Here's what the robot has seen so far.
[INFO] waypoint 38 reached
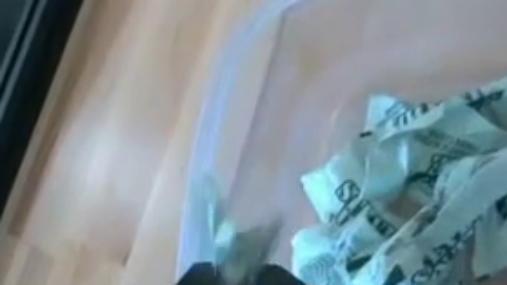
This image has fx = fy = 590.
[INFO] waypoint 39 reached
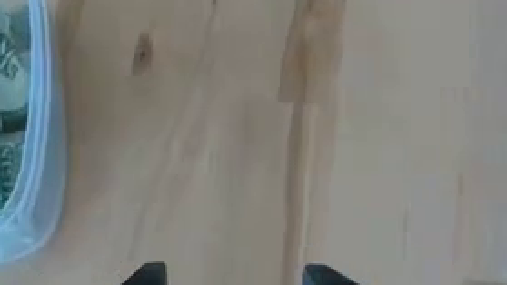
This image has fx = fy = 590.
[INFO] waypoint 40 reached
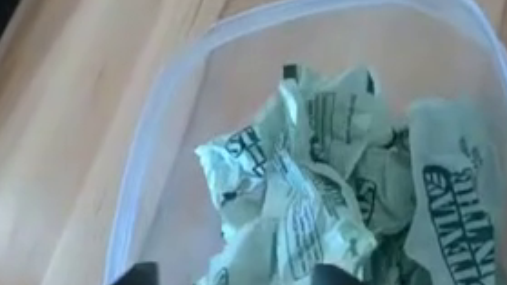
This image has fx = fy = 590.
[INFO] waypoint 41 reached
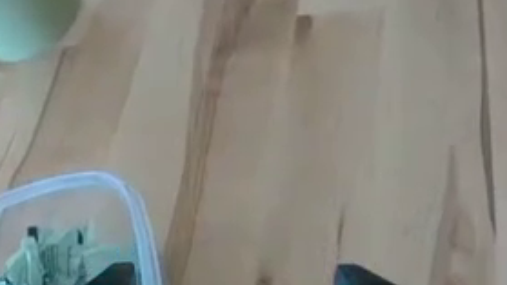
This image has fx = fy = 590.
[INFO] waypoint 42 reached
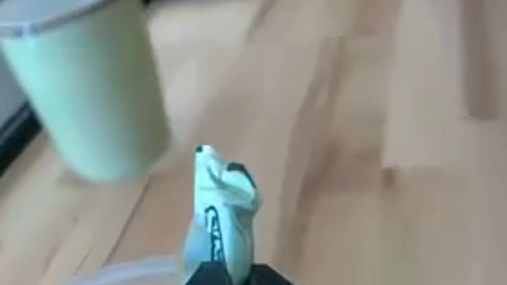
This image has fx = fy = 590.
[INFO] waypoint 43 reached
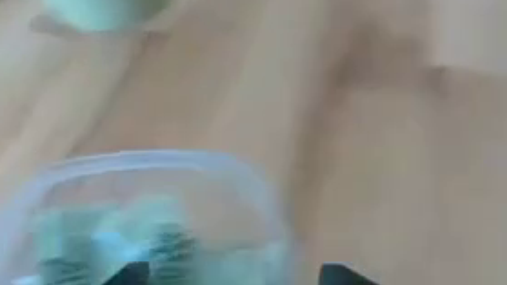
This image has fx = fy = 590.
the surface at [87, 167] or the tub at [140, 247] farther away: The surface at [87, 167]
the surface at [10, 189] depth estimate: 24.8 centimetres
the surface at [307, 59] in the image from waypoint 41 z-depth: 29.7 centimetres
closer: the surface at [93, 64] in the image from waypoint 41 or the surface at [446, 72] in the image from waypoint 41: The surface at [446, 72] in the image from waypoint 41
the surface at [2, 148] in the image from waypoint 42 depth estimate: 42.6 centimetres
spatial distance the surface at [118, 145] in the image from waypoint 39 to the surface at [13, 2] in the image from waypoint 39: 9.9 centimetres
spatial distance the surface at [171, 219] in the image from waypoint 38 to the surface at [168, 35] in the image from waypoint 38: 8.4 centimetres
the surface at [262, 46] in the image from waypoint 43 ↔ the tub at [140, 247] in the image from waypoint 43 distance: 16.8 centimetres
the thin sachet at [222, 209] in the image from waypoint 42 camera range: 11.0 centimetres
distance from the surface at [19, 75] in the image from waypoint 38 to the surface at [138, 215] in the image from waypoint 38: 11.1 centimetres
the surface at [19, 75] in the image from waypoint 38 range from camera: 28.9 centimetres
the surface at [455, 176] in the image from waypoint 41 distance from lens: 24.1 centimetres
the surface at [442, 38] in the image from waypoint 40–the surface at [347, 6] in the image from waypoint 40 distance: 3.6 centimetres
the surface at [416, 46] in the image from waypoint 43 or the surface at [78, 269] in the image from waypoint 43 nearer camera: The surface at [78, 269] in the image from waypoint 43
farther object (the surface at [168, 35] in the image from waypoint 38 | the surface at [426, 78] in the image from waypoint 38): The surface at [168, 35] in the image from waypoint 38
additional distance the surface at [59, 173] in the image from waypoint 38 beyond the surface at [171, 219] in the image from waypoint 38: 4.7 centimetres
